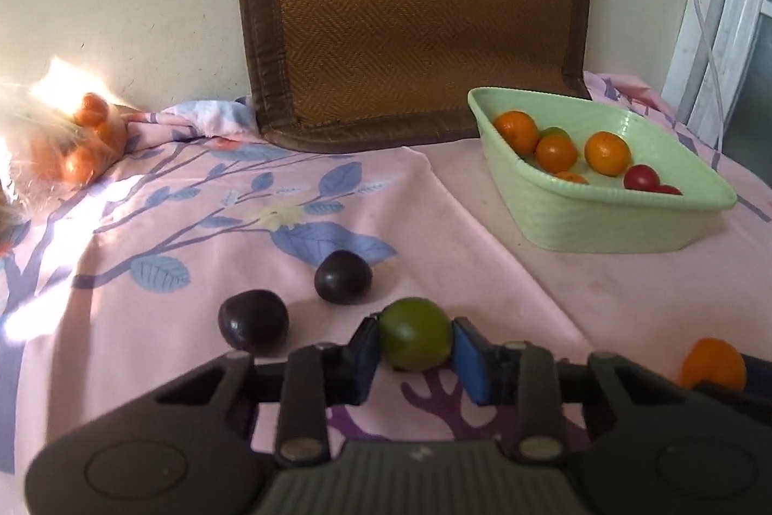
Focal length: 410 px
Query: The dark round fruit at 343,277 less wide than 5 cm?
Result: yep
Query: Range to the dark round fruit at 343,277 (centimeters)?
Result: 17.3 cm
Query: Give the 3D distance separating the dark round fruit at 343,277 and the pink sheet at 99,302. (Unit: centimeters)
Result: 13.1 cm
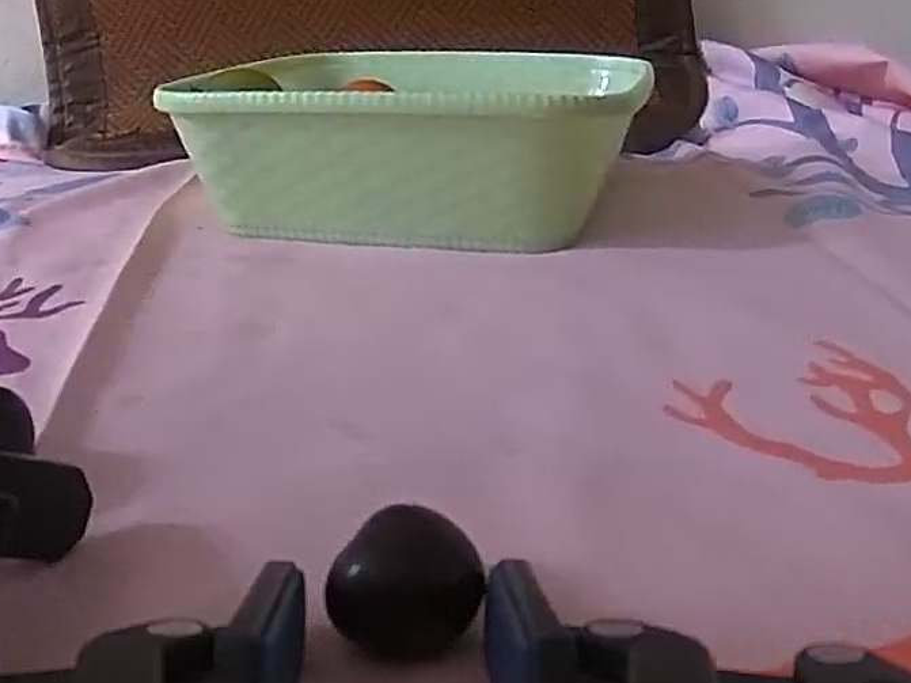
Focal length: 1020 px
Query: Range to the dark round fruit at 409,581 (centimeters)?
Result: 14.0 cm
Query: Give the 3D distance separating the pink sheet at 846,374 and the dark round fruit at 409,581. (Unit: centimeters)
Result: 15.2 cm
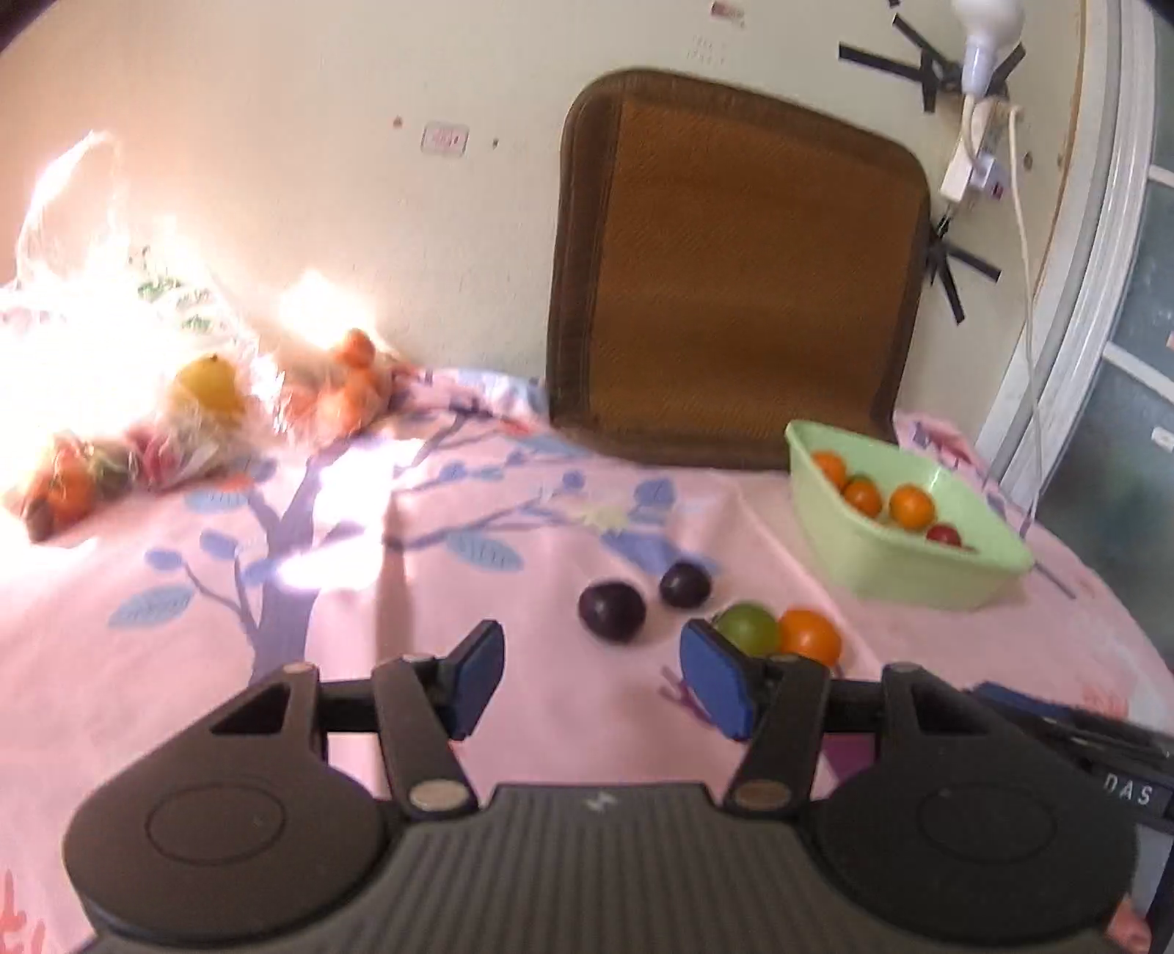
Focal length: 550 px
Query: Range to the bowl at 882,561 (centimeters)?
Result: 28.2 cm
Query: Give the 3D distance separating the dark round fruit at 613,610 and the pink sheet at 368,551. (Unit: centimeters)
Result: 11.6 cm
